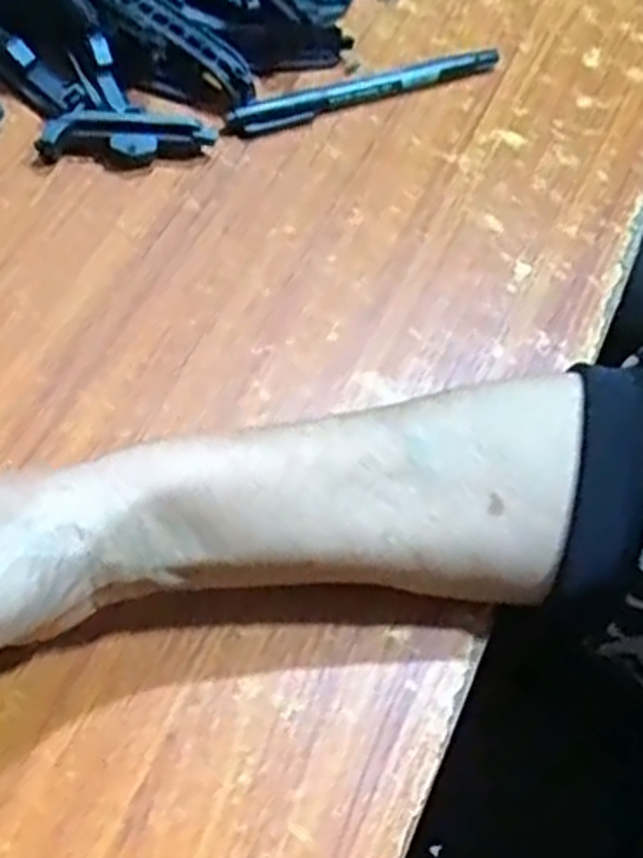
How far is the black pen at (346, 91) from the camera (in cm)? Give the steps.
Edge pixels: (225, 125), (498, 61)
Actual span across the line of sight ≈ 13.0 cm
Apparent span = √((498 - 225)² + (125 - 61)²) = 280 px
Focal length ≈ 980 px
Distance = focal length · actual span / apparent span = 980 · 13.0 / 280 = 45.5 cm
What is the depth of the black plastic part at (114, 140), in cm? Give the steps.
Edge pixels: (35, 140), (216, 139)
Actual span across the line of sight ≈ 7.9 cm
Apparent span = √((216 - 35)² + (140 - 139)²) = 181 px
Distance = focal length · actual span / apparent span = 980 · 7.9 / 181 = 42.8 cm
